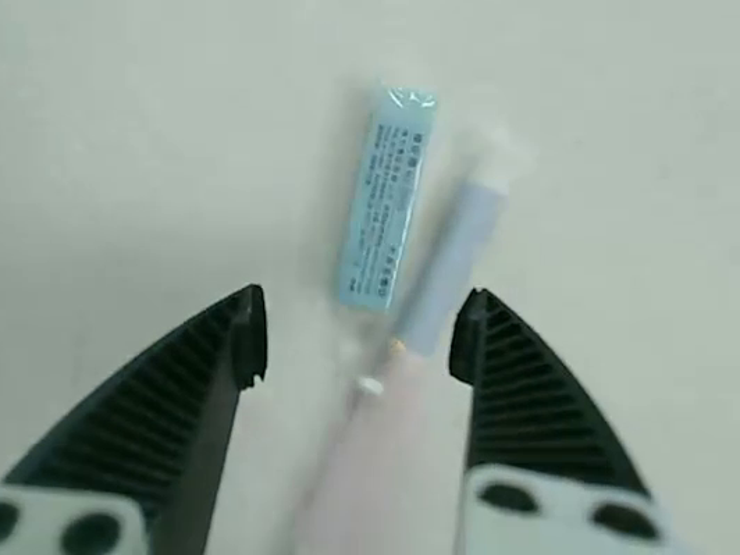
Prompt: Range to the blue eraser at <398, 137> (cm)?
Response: 17.9cm

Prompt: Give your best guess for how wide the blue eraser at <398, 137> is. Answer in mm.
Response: 17mm

